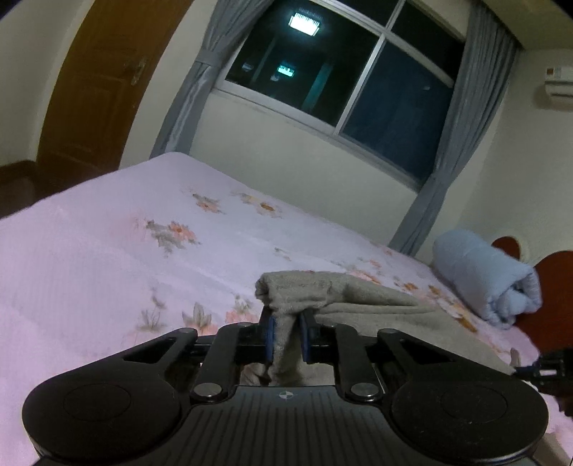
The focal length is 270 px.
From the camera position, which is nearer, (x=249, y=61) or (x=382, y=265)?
(x=382, y=265)

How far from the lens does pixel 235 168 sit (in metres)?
1.532

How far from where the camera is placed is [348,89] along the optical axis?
150.8cm

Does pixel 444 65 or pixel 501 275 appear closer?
pixel 501 275

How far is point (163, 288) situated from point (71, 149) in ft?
5.771

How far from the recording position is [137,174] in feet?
2.012

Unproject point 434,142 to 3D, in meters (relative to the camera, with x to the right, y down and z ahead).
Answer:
(1.115, -0.804, 1.692)

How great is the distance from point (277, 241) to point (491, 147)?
217.2 centimetres

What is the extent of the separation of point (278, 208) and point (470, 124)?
1.672m

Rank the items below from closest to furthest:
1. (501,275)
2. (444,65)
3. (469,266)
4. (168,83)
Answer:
(501,275), (469,266), (168,83), (444,65)

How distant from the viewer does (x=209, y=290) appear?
373mm

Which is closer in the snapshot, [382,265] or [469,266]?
[382,265]

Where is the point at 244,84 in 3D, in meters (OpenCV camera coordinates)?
(-0.267, -1.013, 1.415)

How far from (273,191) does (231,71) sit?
83.3 cm

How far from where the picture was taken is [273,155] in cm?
154.6

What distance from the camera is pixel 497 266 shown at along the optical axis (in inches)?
35.78

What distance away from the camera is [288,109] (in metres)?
1.489

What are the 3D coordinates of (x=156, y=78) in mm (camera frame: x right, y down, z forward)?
(-786, -1019, 1224)

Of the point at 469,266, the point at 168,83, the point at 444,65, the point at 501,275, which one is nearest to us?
the point at 501,275

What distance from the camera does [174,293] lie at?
0.328 meters

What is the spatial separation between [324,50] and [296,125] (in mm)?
589

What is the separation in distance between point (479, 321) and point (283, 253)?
3.015 feet

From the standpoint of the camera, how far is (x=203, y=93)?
125.3cm
